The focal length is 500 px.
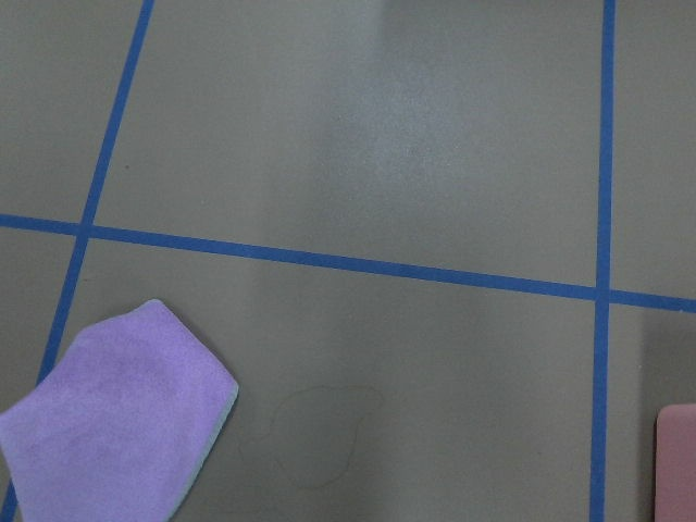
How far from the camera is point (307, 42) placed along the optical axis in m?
0.43

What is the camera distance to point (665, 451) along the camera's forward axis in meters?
0.33

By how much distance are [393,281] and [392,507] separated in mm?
156

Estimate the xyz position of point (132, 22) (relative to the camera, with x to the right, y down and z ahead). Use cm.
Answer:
(-18.9, -20.6, 43.6)

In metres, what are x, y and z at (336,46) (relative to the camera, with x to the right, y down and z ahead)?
(-0.011, -0.180, 0.424)

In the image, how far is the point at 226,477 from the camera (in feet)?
1.14

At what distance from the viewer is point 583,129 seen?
401 millimetres

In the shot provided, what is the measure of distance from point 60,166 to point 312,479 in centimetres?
31.3

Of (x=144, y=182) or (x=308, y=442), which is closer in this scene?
(x=308, y=442)

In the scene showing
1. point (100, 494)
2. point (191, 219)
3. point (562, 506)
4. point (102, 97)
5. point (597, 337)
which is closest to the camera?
point (100, 494)

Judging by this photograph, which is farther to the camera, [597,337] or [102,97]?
[102,97]

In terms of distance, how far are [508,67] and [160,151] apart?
29.3 centimetres

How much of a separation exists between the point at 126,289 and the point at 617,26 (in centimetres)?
45.2

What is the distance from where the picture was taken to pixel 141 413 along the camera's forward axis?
0.31m

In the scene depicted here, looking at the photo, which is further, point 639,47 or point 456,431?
point 639,47

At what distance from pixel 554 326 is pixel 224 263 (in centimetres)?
24.9

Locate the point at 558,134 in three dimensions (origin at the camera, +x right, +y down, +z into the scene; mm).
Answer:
(166, -100, 400)

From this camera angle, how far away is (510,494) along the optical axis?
34.1 centimetres

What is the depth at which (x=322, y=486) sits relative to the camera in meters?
0.35

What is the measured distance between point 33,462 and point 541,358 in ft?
1.08

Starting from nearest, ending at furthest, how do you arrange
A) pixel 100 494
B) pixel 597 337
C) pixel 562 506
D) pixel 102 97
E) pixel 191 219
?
pixel 100 494
pixel 562 506
pixel 597 337
pixel 191 219
pixel 102 97

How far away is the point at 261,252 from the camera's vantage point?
0.39m

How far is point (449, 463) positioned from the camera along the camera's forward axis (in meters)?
0.35
